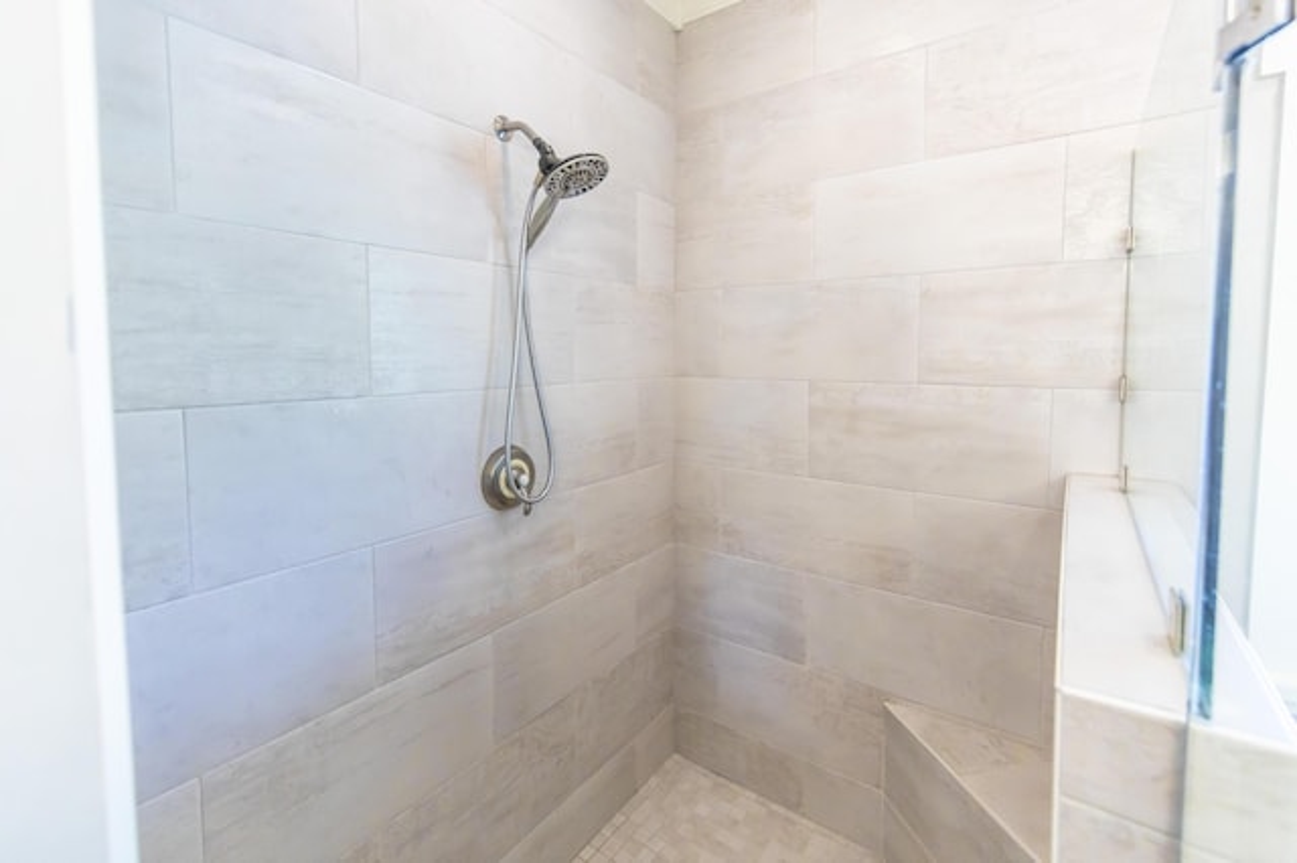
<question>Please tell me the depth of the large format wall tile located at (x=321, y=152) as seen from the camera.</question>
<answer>Maybe 0.981 metres.</answer>
